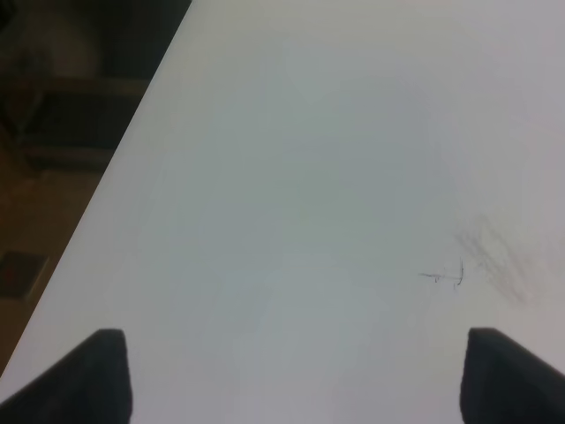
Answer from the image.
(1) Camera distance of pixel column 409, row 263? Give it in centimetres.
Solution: 39.9
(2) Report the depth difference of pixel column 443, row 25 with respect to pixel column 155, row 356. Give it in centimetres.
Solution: 18.2
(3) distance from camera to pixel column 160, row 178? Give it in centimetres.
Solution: 46.5
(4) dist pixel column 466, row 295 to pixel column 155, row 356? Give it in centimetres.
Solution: 22.2
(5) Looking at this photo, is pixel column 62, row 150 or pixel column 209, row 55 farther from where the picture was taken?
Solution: pixel column 62, row 150
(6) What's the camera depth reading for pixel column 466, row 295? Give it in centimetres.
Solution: 38.1
